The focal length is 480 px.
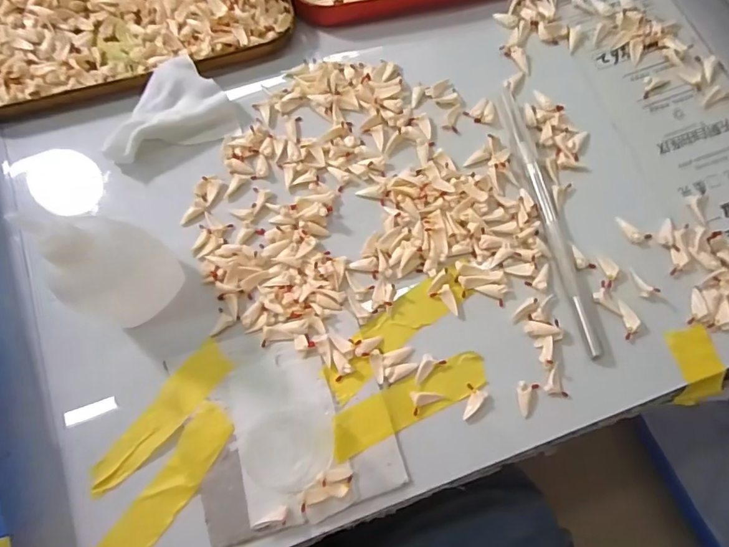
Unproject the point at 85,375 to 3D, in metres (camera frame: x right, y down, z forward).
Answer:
(-0.138, 0.050, 0.236)

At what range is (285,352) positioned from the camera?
0.234m

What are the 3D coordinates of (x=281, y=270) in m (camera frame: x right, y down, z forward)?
(-0.043, -0.002, 0.246)

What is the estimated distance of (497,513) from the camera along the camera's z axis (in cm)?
39.2

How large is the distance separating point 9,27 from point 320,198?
0.210m

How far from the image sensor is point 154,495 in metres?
0.221

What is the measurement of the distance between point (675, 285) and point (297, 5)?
25.9cm

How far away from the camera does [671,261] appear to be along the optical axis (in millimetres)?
243

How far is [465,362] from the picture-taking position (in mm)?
233

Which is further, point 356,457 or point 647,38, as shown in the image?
point 647,38

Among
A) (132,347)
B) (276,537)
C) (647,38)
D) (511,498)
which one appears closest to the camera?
(276,537)

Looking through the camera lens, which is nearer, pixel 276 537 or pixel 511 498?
pixel 276 537

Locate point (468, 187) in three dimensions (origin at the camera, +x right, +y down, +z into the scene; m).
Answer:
(0.055, -0.046, 0.253)

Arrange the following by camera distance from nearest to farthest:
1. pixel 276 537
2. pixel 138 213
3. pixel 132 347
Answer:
pixel 276 537, pixel 132 347, pixel 138 213

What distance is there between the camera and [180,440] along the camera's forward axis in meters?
0.225

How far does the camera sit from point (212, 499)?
0.217m

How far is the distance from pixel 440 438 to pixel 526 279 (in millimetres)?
90

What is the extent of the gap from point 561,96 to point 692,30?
0.293ft

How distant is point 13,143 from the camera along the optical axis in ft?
0.931

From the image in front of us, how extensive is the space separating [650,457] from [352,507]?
2.983ft

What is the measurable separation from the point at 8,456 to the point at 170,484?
70 mm

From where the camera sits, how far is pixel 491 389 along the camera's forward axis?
23.0cm

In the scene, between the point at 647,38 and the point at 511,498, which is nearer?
the point at 647,38
